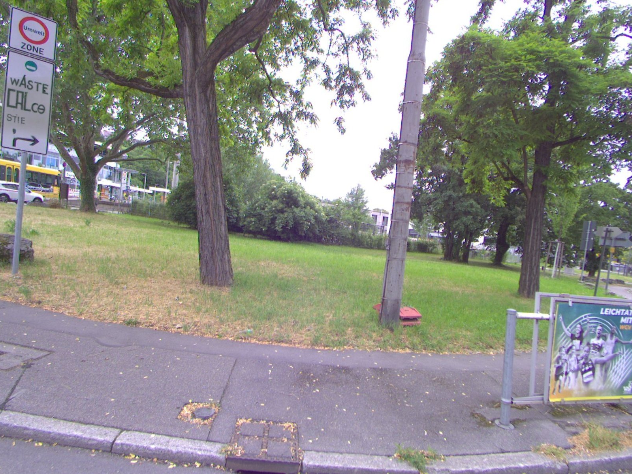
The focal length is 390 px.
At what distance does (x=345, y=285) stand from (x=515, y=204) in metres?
21.8

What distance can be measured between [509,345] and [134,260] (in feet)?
25.3

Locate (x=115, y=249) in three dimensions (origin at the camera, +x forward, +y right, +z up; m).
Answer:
(10.04, -5.17, -0.32)

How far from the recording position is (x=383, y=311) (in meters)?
5.73

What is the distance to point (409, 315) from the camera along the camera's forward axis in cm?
584

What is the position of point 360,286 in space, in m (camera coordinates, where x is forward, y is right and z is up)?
(9.28, 1.07, -1.14)

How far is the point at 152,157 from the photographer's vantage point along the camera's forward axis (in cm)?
3061

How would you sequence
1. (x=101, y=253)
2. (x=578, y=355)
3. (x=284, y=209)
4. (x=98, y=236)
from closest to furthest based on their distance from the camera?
(x=578, y=355)
(x=101, y=253)
(x=98, y=236)
(x=284, y=209)

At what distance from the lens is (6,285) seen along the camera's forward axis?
18.8ft

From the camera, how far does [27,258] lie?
270 inches

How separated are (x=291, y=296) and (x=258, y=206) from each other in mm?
18383

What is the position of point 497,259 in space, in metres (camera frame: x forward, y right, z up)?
(33.67, 15.75, -1.85)

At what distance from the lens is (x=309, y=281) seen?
9.08 metres

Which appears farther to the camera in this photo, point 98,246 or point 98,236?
point 98,236

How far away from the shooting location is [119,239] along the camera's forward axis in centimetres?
1275

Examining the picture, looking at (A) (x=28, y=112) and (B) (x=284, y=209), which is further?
(B) (x=284, y=209)

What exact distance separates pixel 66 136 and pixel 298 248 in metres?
15.0

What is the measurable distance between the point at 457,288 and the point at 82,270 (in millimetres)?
9598

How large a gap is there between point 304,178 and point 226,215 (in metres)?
5.19

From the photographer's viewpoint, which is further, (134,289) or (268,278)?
(268,278)

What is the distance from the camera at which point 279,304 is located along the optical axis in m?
6.40

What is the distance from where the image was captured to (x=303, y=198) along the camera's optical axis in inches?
970

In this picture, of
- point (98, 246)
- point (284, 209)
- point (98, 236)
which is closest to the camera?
point (98, 246)
